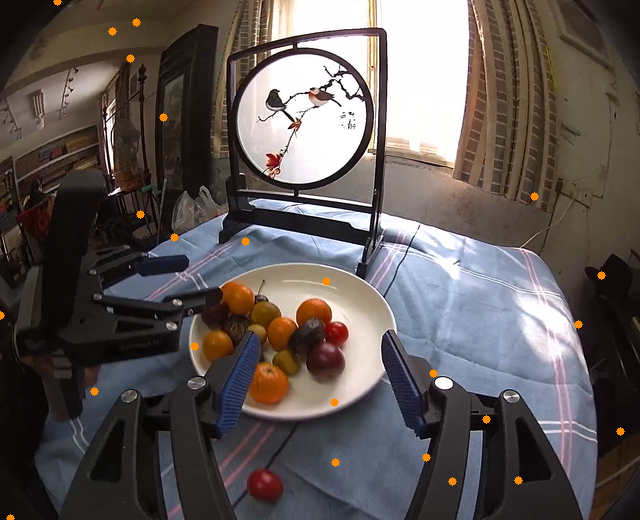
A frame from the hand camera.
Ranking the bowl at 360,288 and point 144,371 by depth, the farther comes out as the bowl at 360,288.
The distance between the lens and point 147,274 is 191 mm.
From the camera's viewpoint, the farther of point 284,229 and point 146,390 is point 284,229.
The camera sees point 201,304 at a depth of 167 mm.
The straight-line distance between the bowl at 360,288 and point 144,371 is 323 mm.
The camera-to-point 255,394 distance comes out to 210 mm.
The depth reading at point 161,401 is 67 mm.
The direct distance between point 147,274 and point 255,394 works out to 154 mm.
